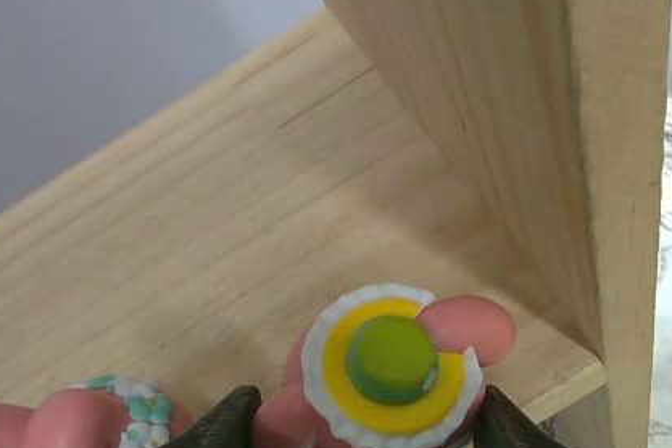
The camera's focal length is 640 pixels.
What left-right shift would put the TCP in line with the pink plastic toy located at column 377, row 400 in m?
Taken left-right from the claw, the pink plastic toy located at column 377, row 400 is located 0.003 m right.
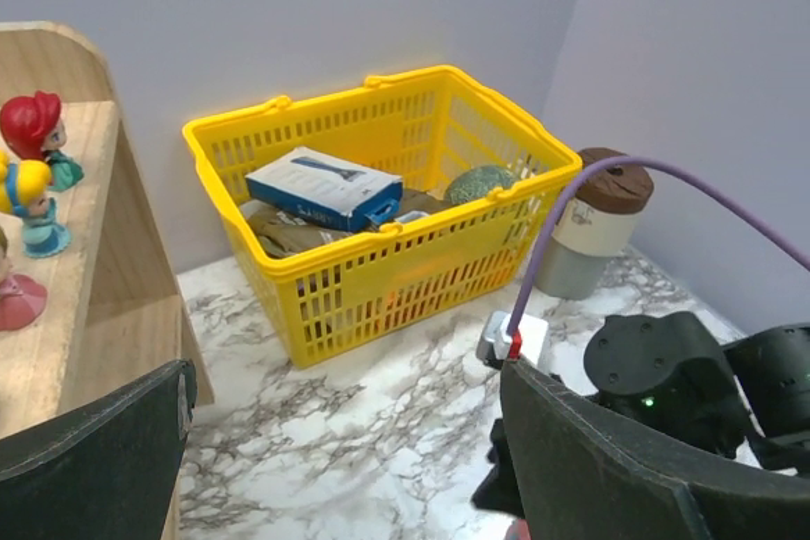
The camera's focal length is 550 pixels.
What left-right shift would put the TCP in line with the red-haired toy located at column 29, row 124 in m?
Taken left-right from the claw, the red-haired toy located at column 29, row 124 is located 0.182 m left.
